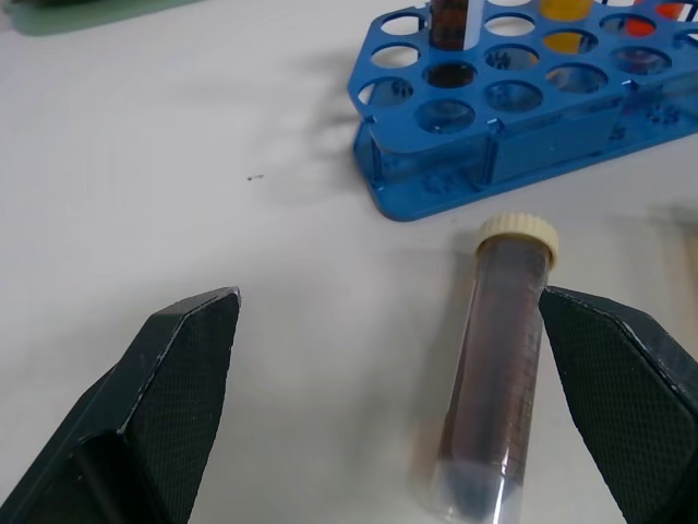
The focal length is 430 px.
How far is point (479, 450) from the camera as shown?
135 millimetres

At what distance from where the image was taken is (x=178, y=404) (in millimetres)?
69

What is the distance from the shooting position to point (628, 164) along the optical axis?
0.759ft

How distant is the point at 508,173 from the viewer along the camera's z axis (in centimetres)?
21.9

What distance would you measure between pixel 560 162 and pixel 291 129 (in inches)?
6.26

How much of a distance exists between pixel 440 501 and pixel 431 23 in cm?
22.9

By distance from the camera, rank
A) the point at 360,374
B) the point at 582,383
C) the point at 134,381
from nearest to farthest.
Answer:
the point at 134,381 < the point at 582,383 < the point at 360,374

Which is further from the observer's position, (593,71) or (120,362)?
(593,71)

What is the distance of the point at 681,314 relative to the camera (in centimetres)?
17.6

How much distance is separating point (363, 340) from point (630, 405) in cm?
12.1

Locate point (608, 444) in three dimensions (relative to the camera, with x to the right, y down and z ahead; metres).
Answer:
(0.046, 0.032, 0.075)

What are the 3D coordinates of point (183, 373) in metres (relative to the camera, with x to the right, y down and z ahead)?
(-0.027, 0.018, 0.071)

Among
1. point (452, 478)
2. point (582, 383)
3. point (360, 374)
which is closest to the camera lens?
point (582, 383)

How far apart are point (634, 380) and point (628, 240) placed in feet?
0.527

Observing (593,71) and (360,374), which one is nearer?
(360,374)

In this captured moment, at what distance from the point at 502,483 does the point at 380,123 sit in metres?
0.157

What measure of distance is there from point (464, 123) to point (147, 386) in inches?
7.36

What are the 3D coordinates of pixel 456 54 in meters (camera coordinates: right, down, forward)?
(0.058, -0.114, 0.231)

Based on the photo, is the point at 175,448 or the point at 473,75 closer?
the point at 175,448

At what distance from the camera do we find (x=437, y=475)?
14.0 cm

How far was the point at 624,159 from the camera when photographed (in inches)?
9.18

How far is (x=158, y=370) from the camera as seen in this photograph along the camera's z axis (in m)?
0.064

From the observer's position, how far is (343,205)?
0.233m
